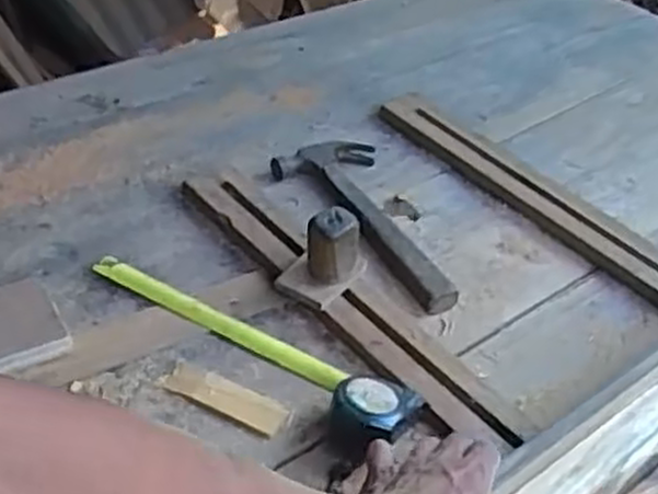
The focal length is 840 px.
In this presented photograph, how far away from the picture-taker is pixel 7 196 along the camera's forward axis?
86.5 cm

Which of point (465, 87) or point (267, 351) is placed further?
point (465, 87)

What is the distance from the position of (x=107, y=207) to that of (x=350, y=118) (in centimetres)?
31.4

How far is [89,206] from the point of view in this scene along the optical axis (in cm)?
85.9

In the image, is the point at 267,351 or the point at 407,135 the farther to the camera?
the point at 407,135

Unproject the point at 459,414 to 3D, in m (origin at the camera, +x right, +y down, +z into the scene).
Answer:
(0.102, 0.131, 0.651)

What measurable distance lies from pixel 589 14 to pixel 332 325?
815 millimetres

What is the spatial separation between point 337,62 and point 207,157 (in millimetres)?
285

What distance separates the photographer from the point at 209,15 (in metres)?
2.609

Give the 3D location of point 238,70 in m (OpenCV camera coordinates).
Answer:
(-0.120, -0.235, 1.130)

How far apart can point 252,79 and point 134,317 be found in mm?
459

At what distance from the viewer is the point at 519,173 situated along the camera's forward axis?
0.922 m

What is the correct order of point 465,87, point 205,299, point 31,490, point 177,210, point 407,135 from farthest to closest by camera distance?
point 465,87 → point 407,135 → point 177,210 → point 205,299 → point 31,490

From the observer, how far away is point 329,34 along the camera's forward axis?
1.184m

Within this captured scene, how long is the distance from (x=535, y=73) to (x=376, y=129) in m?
0.289

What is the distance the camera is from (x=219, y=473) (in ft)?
1.234

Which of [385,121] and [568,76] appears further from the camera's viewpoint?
[568,76]

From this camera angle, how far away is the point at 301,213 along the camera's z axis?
861mm

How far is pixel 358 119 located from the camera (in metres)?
1.011

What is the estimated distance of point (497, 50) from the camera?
1199 millimetres

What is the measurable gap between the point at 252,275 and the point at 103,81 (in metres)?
0.433

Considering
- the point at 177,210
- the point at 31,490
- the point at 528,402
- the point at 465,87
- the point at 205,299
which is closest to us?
the point at 31,490

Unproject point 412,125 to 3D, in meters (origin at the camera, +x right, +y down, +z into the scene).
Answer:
(0.099, -0.144, 0.991)
